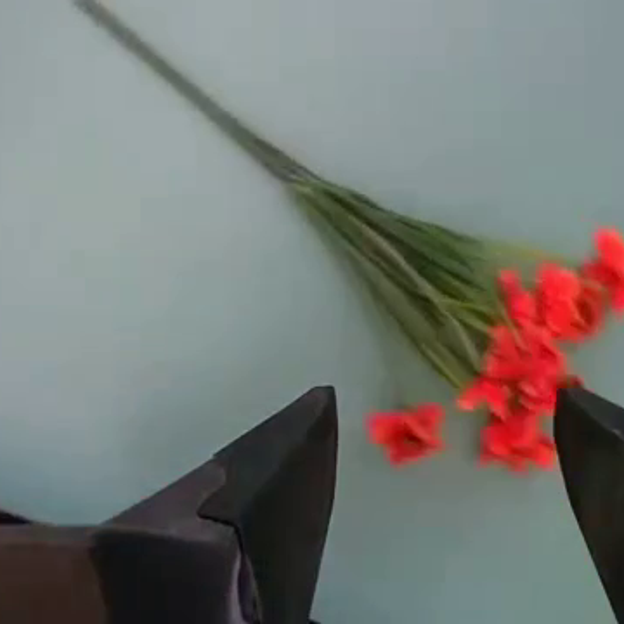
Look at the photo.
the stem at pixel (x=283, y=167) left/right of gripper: Left.
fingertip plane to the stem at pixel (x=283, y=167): 178 mm.
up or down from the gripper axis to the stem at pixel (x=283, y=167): Up.
